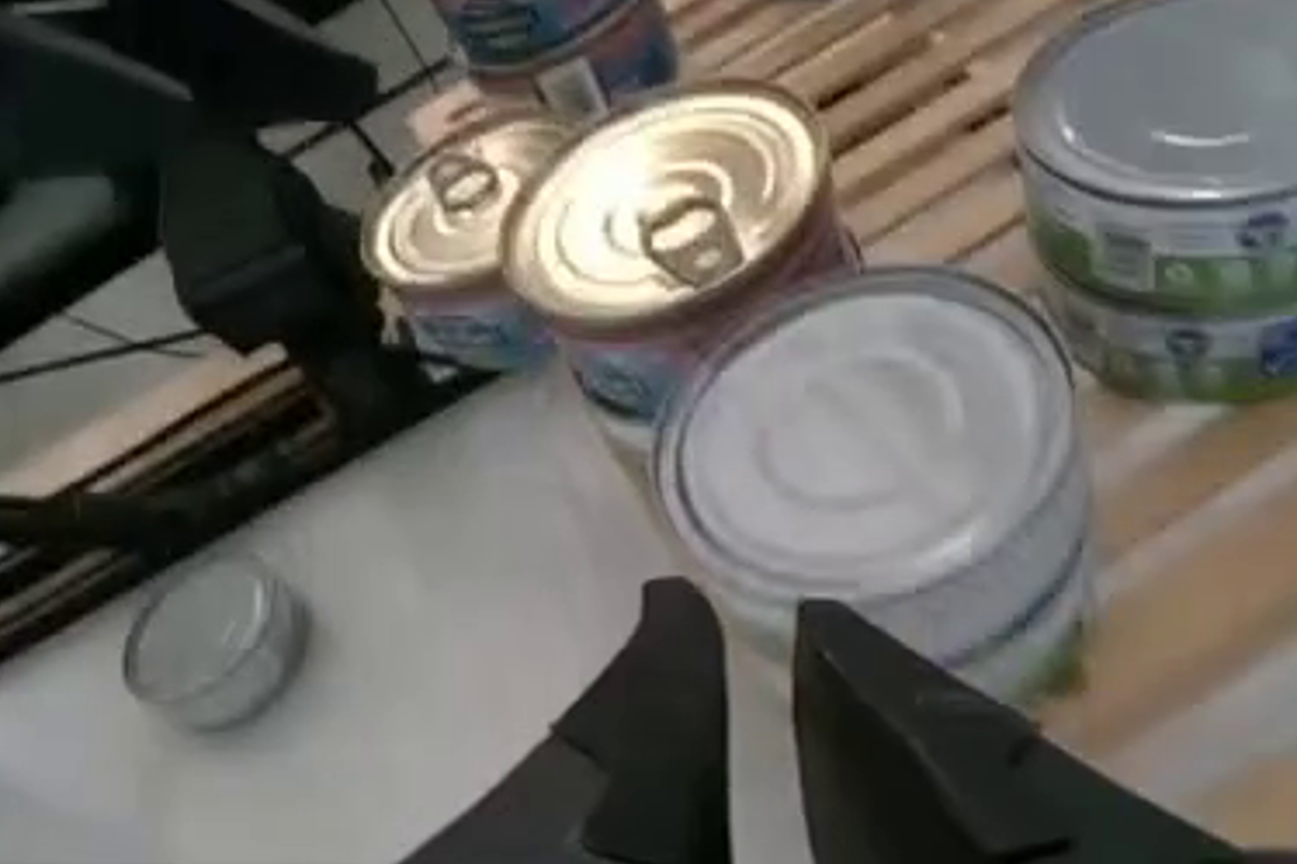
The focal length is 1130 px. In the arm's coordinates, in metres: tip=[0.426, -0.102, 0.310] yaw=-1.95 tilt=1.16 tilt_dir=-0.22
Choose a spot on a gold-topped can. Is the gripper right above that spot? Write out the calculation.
Gold-topped can: at (435, 237)
Spot straight below the gripper: below the picture
Error right in the picture ~ -0.117 m
Error up in the picture ~ 0.235 m
Picture right, in the arm's axes = (cos(yaw), sin(yaw)) = (cos(-1.95), sin(-1.95)) = (-0.370, -0.929)
Picture up, in the arm's axes = (-sin(yaw), cos(yaw)) = (0.929, -0.370)
Move = error right * picture right + error up * picture up = -0.117 * (-0.370, -0.929) + 0.235 * (0.929, -0.370) = (0.262, 0.022) m
Goal = tip + move = (0.426, -0.102) + (0.262, 0.022) = (0.688, -0.080) m
Length of the move = sqrt(0.262**2 + 0.022**2) = 0.263 m
Lined up (within 0.02 m)? 0.263 >= 0.02, so no
